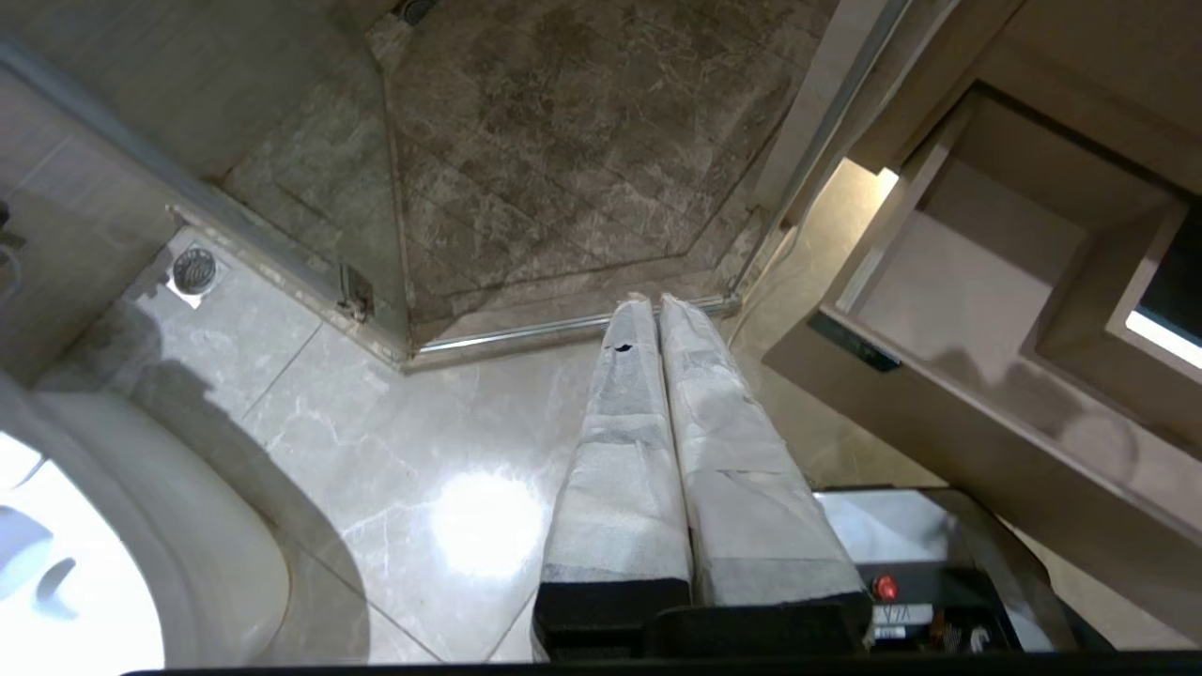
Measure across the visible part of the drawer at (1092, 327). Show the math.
Physical size ≈ 38.8 cm
Endpoints: (982, 500), (1178, 195)
Size in the image = √((1178 - 982)² + (500 - 195)²) = 363 px
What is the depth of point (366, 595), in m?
0.92
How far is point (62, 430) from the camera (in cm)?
77.7
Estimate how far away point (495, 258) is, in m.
1.05
